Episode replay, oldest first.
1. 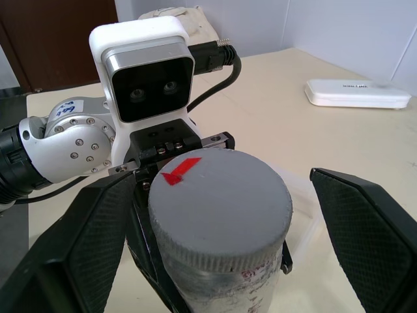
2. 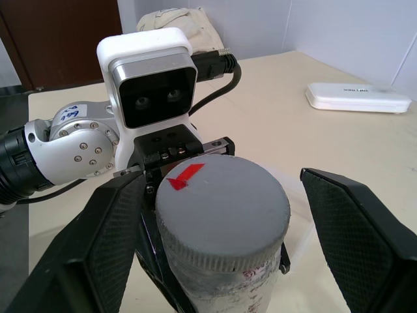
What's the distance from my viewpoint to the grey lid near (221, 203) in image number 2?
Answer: The camera is 0.085 meters from the grey lid near (221, 203) in image number 2.
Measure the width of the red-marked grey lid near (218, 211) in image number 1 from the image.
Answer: Around 0.047 meters, I'd say.
